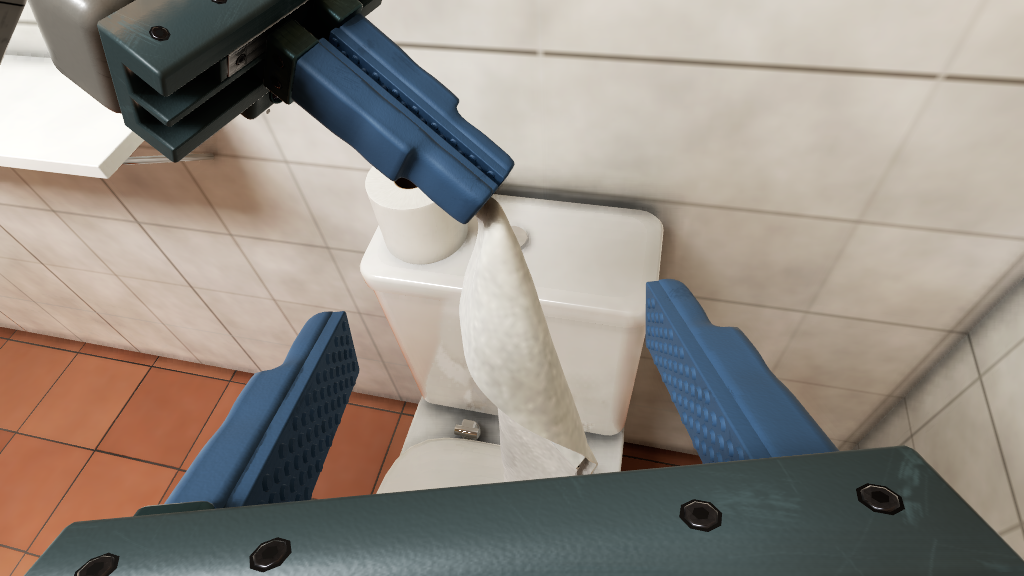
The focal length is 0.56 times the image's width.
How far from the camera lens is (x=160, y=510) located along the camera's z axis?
0.294 ft

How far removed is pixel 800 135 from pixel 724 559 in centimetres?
69.4

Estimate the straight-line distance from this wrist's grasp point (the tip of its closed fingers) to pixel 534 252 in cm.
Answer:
57.9

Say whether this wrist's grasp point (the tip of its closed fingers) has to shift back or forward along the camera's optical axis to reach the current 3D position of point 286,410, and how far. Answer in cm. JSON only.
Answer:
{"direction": "back", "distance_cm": 4.5}

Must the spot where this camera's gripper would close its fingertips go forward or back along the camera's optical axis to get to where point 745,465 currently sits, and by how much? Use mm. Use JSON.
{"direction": "back", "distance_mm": 89}

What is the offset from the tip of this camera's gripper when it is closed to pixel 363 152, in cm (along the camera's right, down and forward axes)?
(-4.8, -5.8, 3.8)

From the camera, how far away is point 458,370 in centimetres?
89.8

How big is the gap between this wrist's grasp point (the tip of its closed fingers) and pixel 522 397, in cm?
8.5

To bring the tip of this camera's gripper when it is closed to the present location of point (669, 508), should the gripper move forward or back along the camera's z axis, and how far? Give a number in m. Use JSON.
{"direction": "back", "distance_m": 0.095}

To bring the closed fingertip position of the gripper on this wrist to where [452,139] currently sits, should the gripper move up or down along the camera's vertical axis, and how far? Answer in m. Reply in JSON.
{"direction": "up", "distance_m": 0.062}

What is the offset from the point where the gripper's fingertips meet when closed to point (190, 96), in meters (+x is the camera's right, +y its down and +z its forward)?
(-0.092, -0.068, 0.010)

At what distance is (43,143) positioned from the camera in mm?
696

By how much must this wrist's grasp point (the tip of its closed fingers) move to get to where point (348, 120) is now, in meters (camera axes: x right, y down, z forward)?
(-0.050, -0.066, 0.029)

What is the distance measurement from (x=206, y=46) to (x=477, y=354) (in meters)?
0.14

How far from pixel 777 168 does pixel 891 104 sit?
0.422 feet

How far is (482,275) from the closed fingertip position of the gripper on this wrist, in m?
0.06

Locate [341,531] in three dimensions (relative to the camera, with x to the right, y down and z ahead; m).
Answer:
(-0.021, 0.029, 0.070)

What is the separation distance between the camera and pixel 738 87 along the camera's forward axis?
0.63 meters

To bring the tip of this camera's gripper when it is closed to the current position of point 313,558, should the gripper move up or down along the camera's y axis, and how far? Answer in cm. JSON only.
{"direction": "down", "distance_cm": 2.0}

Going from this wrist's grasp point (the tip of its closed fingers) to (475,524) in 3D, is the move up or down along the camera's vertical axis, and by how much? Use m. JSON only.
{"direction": "down", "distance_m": 0.017}
